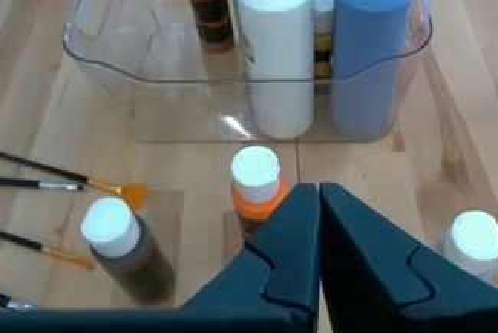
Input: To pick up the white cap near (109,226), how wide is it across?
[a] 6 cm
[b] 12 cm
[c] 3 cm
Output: c
